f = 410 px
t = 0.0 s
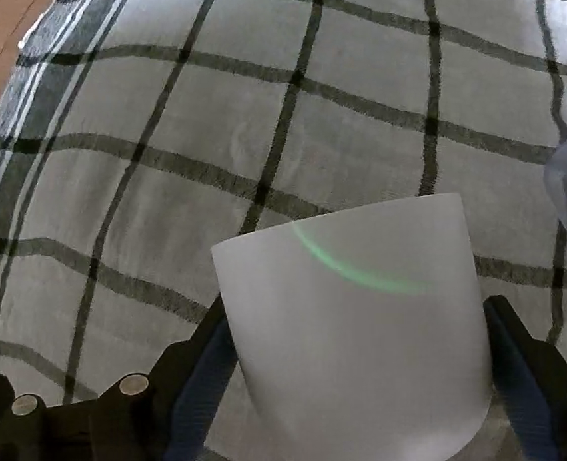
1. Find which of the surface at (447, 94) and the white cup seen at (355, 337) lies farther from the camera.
Farther: the surface at (447, 94)
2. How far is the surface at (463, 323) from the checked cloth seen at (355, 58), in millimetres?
I'd say 131 mm.
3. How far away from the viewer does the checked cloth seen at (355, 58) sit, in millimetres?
Looks like 169 mm.
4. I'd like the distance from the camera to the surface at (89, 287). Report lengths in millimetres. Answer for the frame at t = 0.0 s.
About 164 mm.
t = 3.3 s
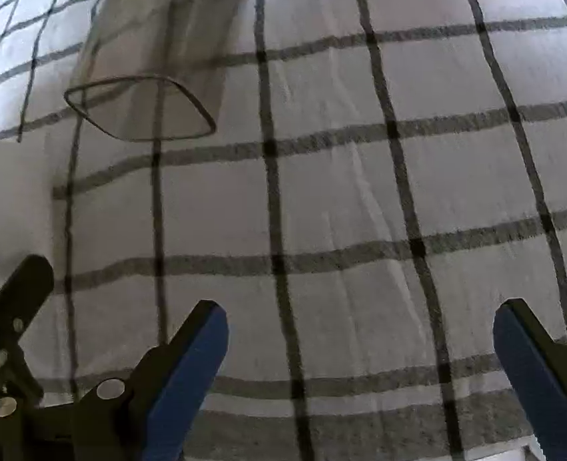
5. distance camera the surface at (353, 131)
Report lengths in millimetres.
178 mm.
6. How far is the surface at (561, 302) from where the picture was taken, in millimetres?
140 mm or so.
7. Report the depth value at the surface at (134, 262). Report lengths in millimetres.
It's about 192 mm away.
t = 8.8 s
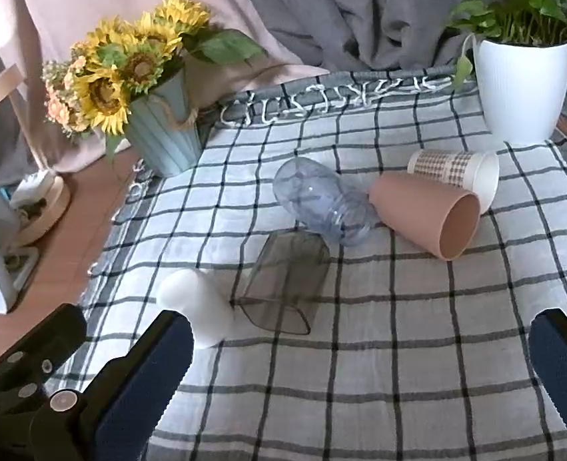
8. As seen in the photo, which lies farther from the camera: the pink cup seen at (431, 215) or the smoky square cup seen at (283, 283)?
The smoky square cup is the more distant one.
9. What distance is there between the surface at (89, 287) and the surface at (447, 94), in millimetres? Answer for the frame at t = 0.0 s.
About 175 mm, straight-line.
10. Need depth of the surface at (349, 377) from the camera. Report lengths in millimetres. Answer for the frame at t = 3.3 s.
It's roughly 157 mm from the lens.
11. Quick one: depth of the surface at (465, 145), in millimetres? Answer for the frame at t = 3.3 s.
164 mm from the camera.
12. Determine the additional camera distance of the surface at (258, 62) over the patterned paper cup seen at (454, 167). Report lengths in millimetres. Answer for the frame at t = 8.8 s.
276 mm more distance.
